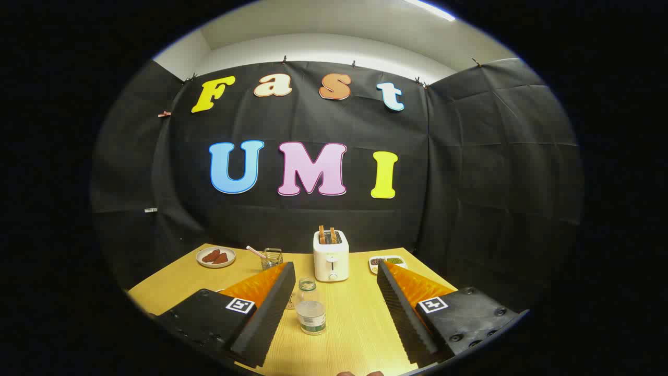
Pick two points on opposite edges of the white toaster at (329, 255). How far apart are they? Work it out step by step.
Physical size ≈ 11.5 cm
Opposite edges: (313, 255), (348, 255)
Size in the image = 348 - 313 = 35 px
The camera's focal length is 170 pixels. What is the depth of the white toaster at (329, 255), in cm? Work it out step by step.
Distance from the camera = focal length · physical size / size in the image = 170 · 11.5 / 35 = 55.9 cm
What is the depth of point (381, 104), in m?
0.956
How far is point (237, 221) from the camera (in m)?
0.809
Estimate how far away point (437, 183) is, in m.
1.009
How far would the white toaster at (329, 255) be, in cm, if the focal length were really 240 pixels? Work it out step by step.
Distance from the camera = focal length · physical size / size in the image = 240 · 11.5 / 35 = 78.9 cm
